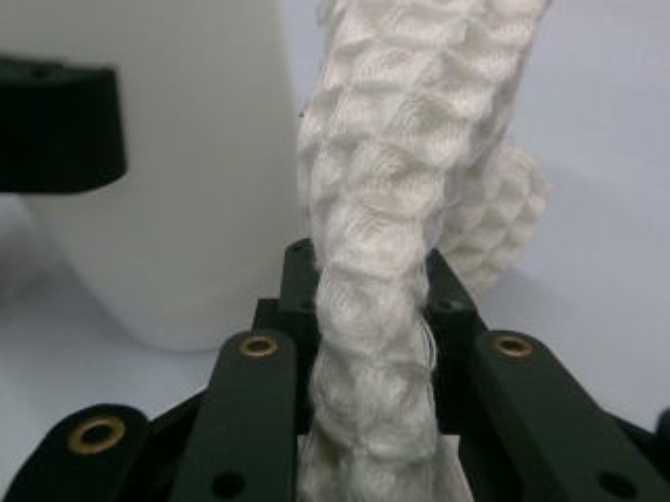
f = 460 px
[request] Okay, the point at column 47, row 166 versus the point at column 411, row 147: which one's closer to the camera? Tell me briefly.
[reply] Should be the point at column 411, row 147.
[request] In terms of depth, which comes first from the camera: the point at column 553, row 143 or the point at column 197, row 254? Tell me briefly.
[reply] That's the point at column 197, row 254.
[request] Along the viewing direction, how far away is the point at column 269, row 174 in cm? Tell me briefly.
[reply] Maybe 13.3 centimeters.
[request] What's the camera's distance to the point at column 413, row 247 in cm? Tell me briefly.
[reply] Somewhere near 7.4 centimeters.
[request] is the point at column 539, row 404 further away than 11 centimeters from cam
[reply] no
